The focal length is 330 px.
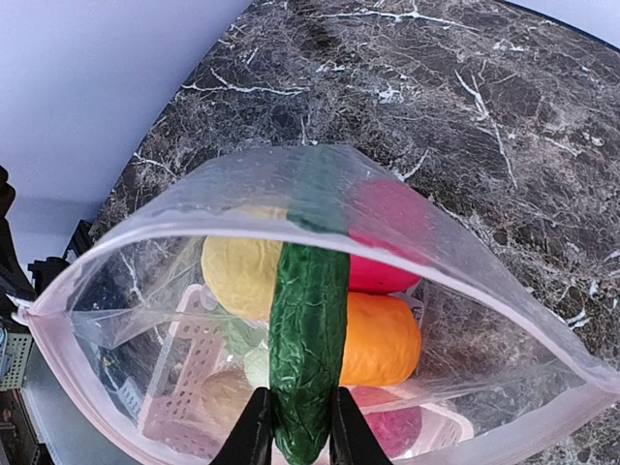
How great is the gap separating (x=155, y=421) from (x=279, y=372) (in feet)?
1.055

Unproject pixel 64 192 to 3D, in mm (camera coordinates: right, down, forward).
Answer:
(-471, -81, 542)

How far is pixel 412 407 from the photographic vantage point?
9.36 inches

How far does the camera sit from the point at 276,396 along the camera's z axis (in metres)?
0.089

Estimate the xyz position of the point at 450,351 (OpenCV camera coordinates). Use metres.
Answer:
(0.143, 0.113, 0.282)

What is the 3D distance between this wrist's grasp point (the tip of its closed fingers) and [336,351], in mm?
20

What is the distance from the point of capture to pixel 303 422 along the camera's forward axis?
82 millimetres

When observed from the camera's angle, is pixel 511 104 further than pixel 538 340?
Yes

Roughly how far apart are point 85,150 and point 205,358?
18.47 inches

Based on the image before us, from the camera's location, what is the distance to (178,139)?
0.526 metres

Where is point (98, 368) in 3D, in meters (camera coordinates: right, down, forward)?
(-0.074, 0.049, 0.098)

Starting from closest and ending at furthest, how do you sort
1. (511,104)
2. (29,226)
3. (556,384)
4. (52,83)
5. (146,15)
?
(556,384) < (511,104) < (52,83) < (146,15) < (29,226)

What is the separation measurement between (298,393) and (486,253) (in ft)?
0.880

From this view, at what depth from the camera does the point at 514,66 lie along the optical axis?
319 mm

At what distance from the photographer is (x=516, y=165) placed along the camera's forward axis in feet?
0.972

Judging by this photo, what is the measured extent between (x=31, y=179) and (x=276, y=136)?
475 mm

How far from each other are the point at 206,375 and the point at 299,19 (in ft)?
1.833

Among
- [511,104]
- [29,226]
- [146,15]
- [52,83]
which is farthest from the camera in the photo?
[29,226]

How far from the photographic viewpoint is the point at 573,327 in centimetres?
23.4

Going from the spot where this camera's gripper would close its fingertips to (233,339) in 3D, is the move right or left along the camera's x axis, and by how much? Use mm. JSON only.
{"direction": "left", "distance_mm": 74}

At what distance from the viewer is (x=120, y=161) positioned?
1.967 feet

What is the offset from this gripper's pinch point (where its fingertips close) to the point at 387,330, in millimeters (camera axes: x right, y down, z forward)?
(47, 2, 81)

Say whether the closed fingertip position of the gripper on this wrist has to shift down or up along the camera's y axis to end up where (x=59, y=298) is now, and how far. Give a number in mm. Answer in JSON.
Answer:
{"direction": "up", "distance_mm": 28}

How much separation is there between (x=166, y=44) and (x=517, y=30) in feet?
1.963

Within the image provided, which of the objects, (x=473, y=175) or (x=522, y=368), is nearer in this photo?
(x=522, y=368)

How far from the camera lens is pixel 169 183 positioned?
1.652 ft

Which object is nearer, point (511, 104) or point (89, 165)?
point (511, 104)
